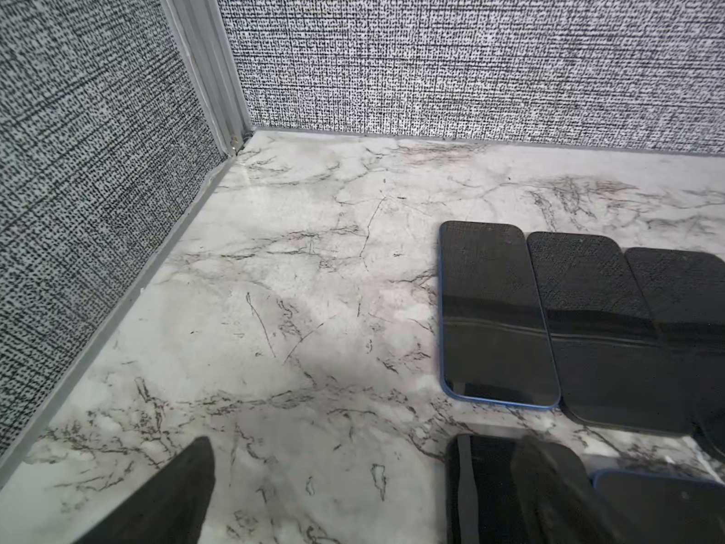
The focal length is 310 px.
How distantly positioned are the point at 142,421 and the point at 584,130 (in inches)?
20.67

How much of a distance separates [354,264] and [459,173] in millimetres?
164

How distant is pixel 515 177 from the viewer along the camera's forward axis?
0.33 m

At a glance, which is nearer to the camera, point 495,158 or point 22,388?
point 22,388

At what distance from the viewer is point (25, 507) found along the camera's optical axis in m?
0.16

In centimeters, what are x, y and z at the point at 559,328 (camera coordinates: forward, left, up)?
(21.0, -13.5, -3.6)

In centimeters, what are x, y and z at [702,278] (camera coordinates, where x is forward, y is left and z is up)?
(23.2, -25.7, -0.5)

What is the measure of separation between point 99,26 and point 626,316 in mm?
480

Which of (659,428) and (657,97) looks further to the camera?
(657,97)

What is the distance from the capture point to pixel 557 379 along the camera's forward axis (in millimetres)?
190

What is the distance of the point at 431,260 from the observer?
0.862 ft

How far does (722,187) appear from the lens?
30.9 cm

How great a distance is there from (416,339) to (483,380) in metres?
0.05

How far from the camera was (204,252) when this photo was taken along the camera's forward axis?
27.5 centimetres

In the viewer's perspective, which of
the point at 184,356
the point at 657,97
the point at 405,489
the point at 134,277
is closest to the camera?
the point at 405,489

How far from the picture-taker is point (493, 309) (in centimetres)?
22.1

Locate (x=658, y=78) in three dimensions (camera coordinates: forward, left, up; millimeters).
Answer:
(344, -327, 200)

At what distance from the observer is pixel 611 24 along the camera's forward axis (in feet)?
1.06

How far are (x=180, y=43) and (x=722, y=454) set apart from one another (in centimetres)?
56.7

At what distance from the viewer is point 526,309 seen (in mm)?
220

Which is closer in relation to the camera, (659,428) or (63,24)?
(659,428)

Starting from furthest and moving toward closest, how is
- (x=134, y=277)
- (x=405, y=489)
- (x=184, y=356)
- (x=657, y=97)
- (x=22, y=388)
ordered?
(x=657, y=97) → (x=134, y=277) → (x=22, y=388) → (x=184, y=356) → (x=405, y=489)

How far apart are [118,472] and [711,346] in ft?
1.23
